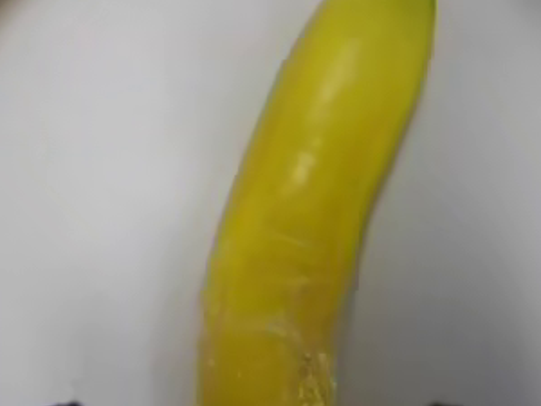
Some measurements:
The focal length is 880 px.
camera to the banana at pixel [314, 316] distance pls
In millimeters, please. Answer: 174 millimeters.
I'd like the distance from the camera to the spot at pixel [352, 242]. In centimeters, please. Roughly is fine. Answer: 18 centimeters.
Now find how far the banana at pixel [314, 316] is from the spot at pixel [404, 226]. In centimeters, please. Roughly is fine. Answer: 4 centimeters.
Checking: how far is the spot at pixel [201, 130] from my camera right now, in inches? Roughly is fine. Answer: 8 inches.
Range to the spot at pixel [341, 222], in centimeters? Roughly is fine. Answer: 18 centimeters.
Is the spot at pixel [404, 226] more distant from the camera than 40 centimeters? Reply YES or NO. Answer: NO.
